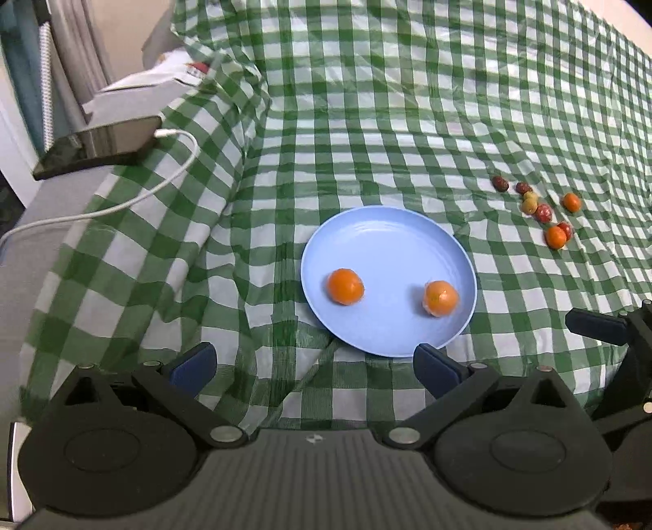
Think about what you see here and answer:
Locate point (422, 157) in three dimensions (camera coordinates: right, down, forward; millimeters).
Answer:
(186, -199, 484)

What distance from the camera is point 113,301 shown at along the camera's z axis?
189mm

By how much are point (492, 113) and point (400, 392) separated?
2.048 feet

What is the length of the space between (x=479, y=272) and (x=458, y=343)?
0.108 meters

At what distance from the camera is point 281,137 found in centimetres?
51.7

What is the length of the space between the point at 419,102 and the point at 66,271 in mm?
642

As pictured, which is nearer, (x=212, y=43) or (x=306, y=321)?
(x=306, y=321)

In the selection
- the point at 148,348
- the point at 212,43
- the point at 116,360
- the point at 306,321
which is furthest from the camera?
the point at 212,43

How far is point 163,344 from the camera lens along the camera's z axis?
193mm

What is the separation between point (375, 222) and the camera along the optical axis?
382mm

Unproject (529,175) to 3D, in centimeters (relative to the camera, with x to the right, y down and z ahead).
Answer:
(40.9, -18.5, 45.6)

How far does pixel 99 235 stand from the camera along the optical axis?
0.654 feet

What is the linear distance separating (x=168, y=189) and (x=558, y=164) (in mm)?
736

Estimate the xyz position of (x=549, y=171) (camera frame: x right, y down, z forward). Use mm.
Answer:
(491, -210, 473)

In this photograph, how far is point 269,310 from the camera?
0.310m

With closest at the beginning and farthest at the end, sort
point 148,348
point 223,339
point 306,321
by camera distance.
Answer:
point 148,348, point 223,339, point 306,321

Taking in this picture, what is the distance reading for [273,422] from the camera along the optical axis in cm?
24.1

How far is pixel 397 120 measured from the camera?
54.1 centimetres

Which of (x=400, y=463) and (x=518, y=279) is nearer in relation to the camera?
(x=400, y=463)

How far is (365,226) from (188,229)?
0.215 meters

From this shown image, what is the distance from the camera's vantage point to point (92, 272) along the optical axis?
18.5 cm

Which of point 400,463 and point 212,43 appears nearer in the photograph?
point 400,463

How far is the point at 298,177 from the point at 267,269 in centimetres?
17.3
